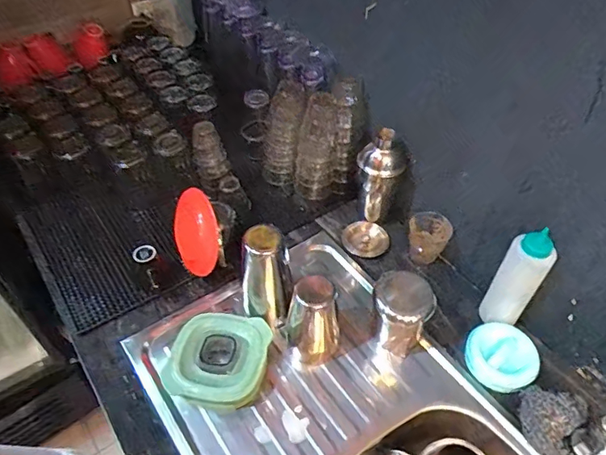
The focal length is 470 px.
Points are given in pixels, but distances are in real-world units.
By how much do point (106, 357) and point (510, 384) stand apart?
59.7 centimetres

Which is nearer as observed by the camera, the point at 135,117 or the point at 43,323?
the point at 135,117

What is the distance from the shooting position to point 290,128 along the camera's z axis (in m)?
0.858

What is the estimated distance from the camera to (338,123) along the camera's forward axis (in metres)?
0.837

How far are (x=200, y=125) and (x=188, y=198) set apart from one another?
0.468ft

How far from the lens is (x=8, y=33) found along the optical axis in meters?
1.153

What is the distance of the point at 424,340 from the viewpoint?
770 millimetres

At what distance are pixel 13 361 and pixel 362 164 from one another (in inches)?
42.66

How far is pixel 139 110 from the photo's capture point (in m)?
0.978

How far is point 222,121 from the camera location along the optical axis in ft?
3.336

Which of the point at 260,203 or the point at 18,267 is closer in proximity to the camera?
the point at 260,203

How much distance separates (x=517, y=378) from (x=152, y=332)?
551mm

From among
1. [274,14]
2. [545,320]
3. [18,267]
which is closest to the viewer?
[545,320]

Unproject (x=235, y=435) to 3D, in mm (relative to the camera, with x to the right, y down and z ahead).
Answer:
(-92, 283, 643)

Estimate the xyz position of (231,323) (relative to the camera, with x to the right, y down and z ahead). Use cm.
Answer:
(-10.8, 14.5, 71.1)

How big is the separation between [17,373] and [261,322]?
92.7 cm

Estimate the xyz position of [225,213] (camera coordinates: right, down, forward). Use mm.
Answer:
(-132, -24, 809)

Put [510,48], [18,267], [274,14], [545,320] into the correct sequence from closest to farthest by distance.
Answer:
[510,48], [545,320], [274,14], [18,267]

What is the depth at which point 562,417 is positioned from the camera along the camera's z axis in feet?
2.066

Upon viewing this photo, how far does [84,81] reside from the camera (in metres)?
1.100

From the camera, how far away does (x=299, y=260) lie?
0.877 metres

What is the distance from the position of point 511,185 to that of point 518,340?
238 mm

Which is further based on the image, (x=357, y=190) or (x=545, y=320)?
(x=357, y=190)
